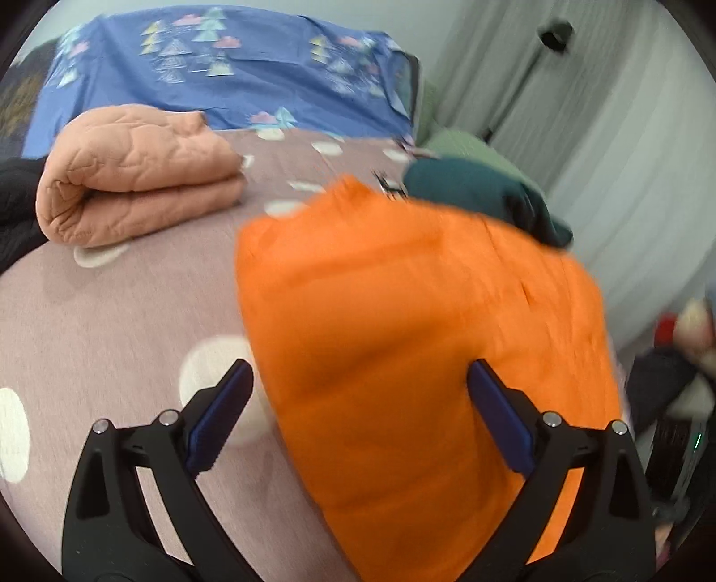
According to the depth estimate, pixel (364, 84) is 84.5 centimetres from the camera.
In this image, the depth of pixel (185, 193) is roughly 20.6 centimetres.
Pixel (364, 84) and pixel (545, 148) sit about 77.3 centimetres from each other.
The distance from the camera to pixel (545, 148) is 83.1 centimetres.
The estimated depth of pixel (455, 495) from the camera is 8.5 centimetres.
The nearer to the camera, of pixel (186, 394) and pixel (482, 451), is pixel (482, 451).
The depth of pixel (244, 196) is 28.5 centimetres.
